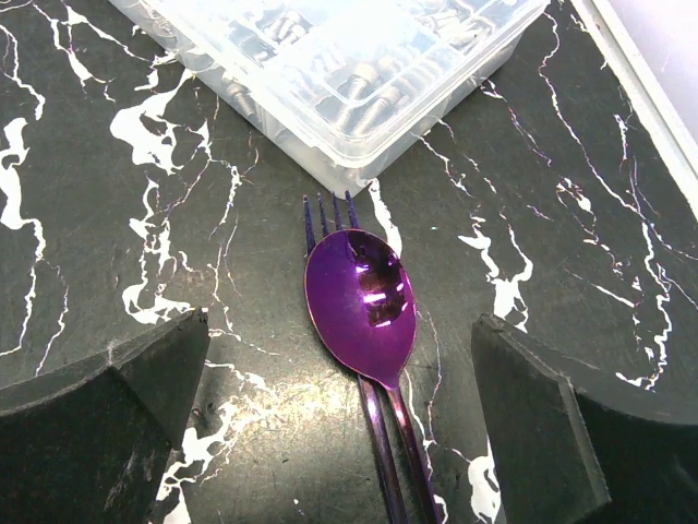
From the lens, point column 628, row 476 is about 2.5 inches away.
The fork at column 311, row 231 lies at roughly 7.5 inches from the camera.
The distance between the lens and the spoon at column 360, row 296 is 6.4 inches.
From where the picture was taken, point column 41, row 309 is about 6.7 inches away.
